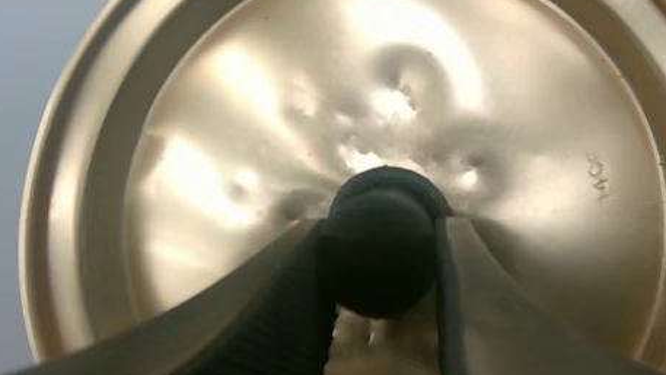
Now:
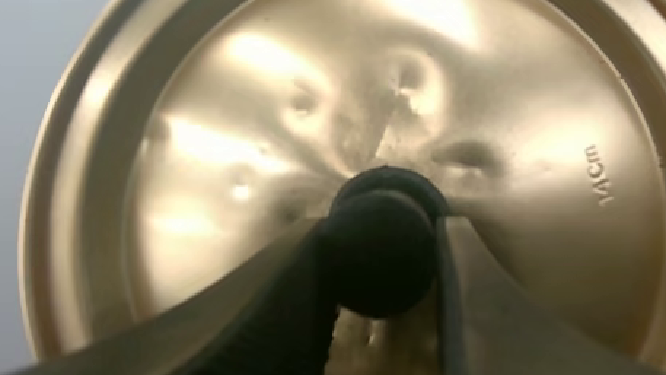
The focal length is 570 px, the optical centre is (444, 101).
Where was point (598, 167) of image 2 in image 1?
moved
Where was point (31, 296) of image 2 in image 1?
moved
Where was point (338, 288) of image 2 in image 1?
on the gripper
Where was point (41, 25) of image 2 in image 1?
out of view
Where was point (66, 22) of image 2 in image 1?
out of view
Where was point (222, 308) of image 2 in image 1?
on the gripper
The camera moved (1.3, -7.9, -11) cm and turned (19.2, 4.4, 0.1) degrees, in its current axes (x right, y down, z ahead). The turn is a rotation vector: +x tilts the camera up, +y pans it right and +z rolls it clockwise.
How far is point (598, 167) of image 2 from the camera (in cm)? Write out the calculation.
Same point in image 1: it moved, so can't triangulate
Estimated depth ≈ 14.7 cm
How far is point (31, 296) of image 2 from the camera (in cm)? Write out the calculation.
Same point in image 1: it moved, so can't triangulate
Estimated depth ≈ 14.0 cm
